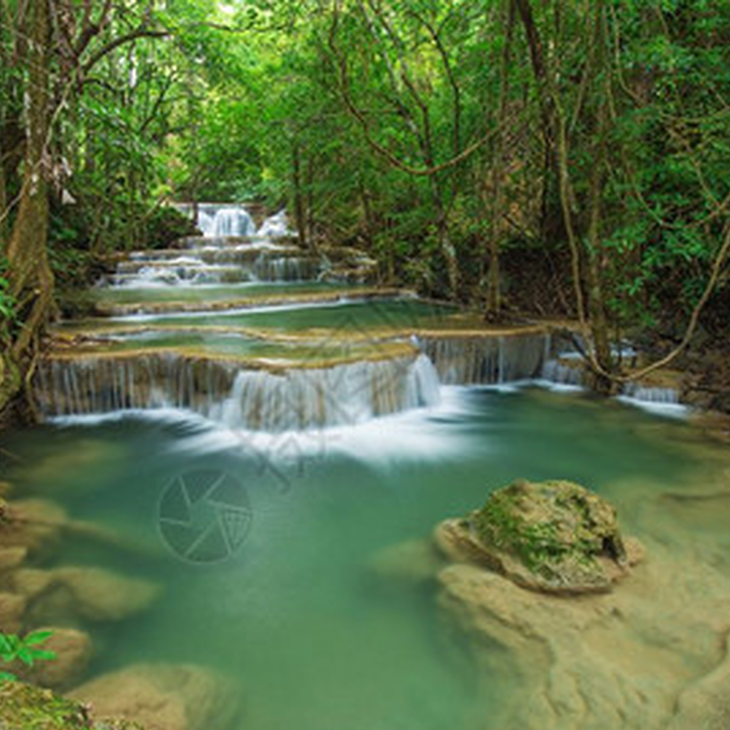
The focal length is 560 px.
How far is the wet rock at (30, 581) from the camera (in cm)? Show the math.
Opposite edges: (10, 577), (55, 577)
Physical size: about 32.0 cm
Apparent size = 55 - 10 = 45 px
Distance = focal length * physical size / apparent size = 560 * 32.0 / 45 = 398.2 cm
